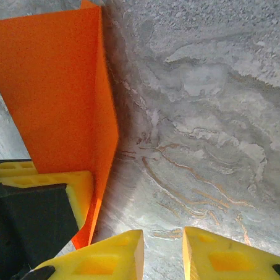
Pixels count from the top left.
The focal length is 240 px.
> What planar nudge makes the fingers point straight at the paper @ (x=55, y=93)?
(A) left 3 inches / up 1 inch
(B) right 3 inches / up 1 inch
(C) right 3 inches / down 1 inch
(D) left 3 inches / down 1 inch
(A)
> How far ahead of the fingertips is the paper @ (x=55, y=93), measured along the gripper's pointing direction?
(A) 3 inches
(B) 2 inches
(A)
